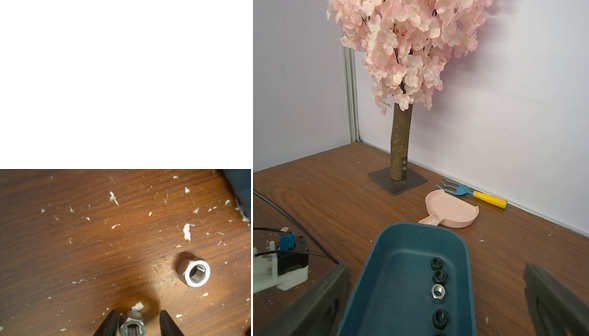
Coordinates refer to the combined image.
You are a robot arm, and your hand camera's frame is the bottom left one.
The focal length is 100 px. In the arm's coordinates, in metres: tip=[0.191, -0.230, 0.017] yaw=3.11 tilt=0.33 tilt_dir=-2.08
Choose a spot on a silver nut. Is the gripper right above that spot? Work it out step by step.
Silver nut: at (132, 325)
Where the gripper would land: (137, 312)
Offset right in the picture ≈ -0.006 m
Offset up in the picture ≈ -0.014 m
Picture right, in the arm's axes = (cos(yaw), sin(yaw)) = (cos(3.11), sin(3.11)) = (-1.000, 0.032)
Picture up, in the arm's axes = (-sin(yaw), cos(yaw)) = (-0.032, -1.000)
Move = offset right × picture right + offset up × picture up = -0.006 × (-1.000, 0.032) + (-0.014) × (-0.032, -1.000) = (0.006, 0.014) m
New position = tip + move = (0.191, -0.230) + (0.006, 0.014) = (0.197, -0.216) m
Length of the move = √(0.006² + 0.014²) = 0.015 m
Lined up (within 0.02 m)? 0.015 < 0.02, so yes
